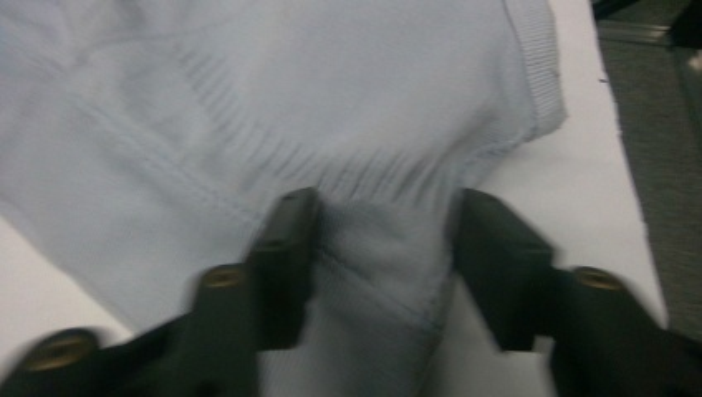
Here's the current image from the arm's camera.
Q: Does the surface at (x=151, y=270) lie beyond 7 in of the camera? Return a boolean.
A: False
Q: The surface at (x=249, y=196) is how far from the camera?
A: About 0.122 m
